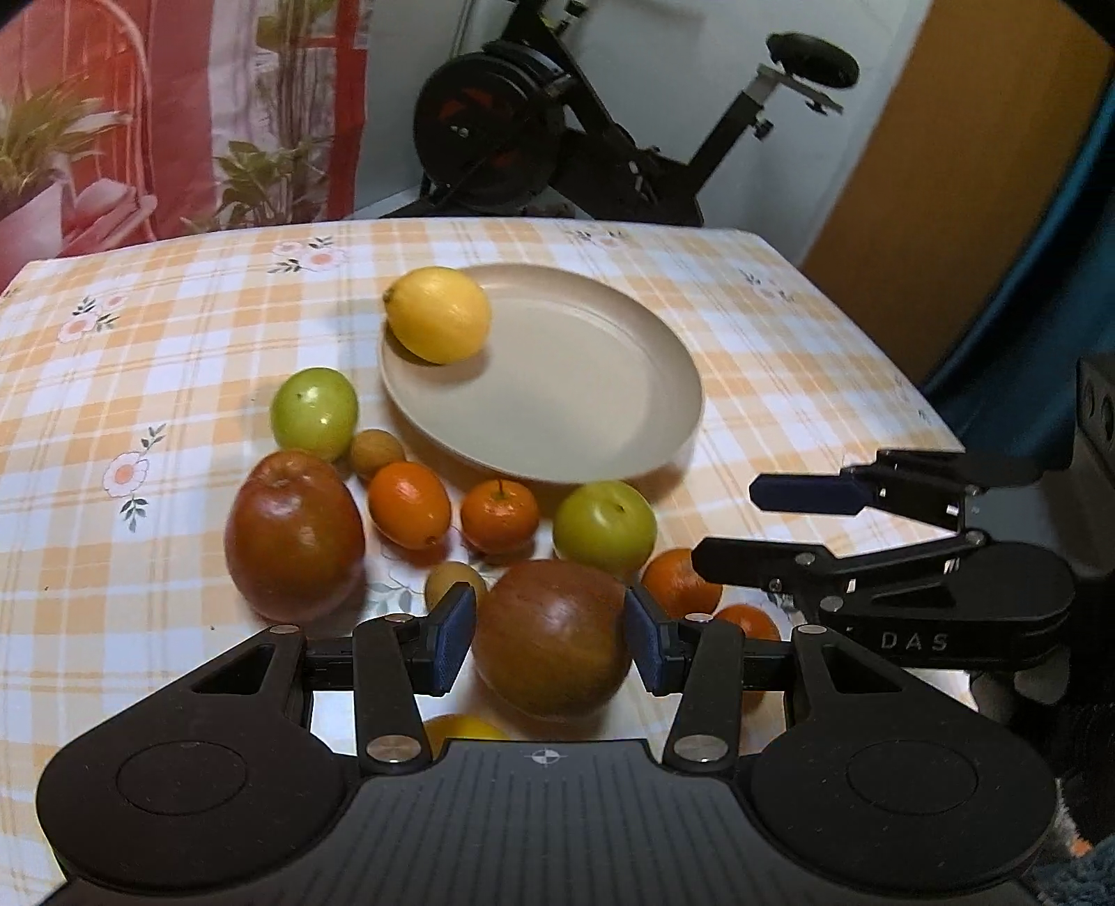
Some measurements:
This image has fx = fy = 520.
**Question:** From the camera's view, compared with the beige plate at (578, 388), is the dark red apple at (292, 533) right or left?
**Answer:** Left

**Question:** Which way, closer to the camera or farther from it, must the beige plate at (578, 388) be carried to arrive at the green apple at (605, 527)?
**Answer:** Closer

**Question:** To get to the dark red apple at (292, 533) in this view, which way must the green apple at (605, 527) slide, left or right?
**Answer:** Left

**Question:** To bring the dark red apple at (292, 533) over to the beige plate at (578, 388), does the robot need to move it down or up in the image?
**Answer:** Up

